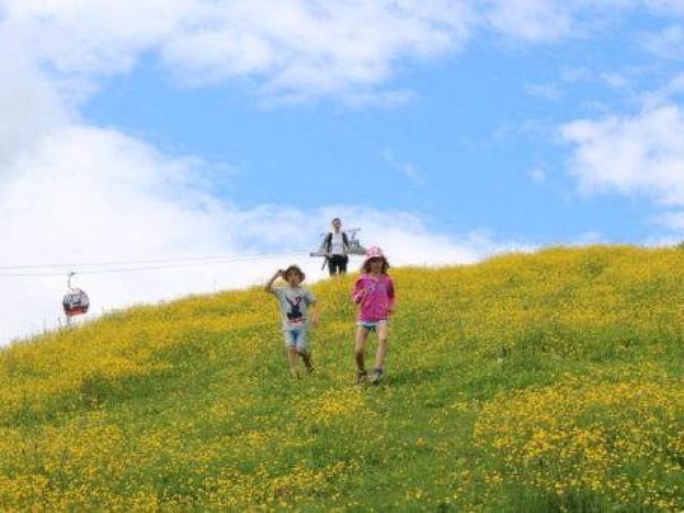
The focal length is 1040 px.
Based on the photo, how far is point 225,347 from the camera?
24.9 meters

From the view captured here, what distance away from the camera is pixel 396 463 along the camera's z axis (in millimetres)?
13142

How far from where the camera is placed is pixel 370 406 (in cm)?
1634

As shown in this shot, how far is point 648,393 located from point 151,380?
12.1 metres

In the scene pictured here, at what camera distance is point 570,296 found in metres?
26.3

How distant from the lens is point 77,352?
89.1 ft

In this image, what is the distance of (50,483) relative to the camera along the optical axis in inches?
565

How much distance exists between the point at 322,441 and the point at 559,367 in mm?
5483

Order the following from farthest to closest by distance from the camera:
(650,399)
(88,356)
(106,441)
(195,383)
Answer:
(88,356)
(195,383)
(106,441)
(650,399)

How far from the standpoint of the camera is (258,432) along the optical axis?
15.8m

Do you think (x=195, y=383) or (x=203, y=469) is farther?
(x=195, y=383)

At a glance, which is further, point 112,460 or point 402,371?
point 402,371

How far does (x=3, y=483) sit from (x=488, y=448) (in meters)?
6.62

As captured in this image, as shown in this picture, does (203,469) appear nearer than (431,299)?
Yes

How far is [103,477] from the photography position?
46.8ft

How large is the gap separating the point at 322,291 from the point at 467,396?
14.8 m

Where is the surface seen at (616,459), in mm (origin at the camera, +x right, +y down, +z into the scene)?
(3104, 2294, 11690)

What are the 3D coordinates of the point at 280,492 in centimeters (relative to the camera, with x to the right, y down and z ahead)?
(-75, 286, 1255)

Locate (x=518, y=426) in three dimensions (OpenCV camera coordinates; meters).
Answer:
(2.28, 2.19, 13.35)

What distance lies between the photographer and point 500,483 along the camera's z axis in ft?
38.1

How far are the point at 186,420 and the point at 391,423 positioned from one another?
14.1 feet

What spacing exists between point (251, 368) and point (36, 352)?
8865mm

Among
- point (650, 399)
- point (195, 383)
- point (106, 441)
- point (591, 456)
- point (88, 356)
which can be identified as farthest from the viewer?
point (88, 356)
